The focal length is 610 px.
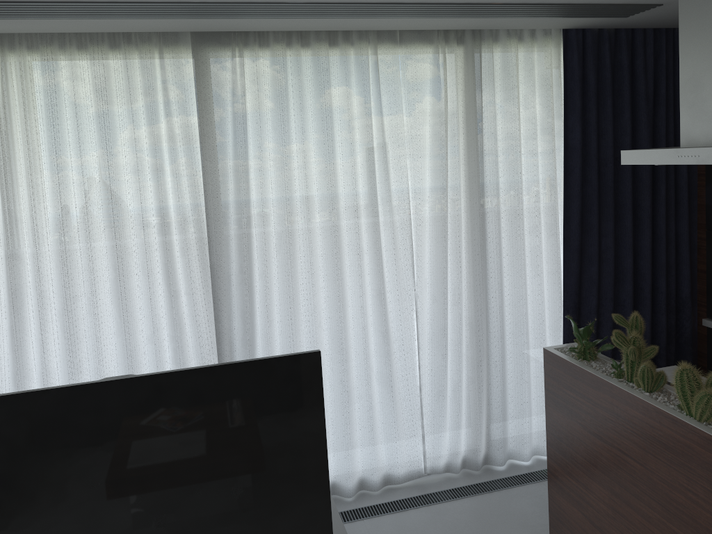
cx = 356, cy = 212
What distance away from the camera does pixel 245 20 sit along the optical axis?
111 inches

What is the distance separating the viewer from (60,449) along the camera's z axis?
5.87 ft

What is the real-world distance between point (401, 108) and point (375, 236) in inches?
28.2

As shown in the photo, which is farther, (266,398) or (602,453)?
(602,453)

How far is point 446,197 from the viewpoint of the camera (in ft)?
11.2

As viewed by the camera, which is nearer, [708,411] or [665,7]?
[708,411]

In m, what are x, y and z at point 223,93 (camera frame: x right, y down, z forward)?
(-0.68, -0.61, 3.14)

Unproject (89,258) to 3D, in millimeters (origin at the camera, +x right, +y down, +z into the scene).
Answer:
(-1315, 227, 3028)

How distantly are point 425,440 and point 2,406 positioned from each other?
7.92 feet

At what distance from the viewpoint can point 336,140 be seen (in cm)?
332

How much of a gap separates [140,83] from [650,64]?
290 centimetres

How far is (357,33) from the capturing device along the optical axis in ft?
10.7

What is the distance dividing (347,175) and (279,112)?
0.50 m

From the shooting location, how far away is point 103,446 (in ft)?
5.97

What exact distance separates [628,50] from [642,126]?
0.45m

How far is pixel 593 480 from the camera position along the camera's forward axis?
8.42 feet

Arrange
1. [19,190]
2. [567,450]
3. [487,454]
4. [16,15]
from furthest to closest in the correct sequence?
[487,454] → [19,190] → [567,450] → [16,15]

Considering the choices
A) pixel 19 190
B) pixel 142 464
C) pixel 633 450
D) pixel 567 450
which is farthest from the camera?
pixel 19 190

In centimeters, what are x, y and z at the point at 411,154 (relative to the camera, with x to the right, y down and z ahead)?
(31, -32, 340)

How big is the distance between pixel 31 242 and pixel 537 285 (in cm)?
276

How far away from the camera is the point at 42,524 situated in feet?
5.88

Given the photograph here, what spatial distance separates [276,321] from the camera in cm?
332

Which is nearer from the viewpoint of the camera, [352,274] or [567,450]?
[567,450]
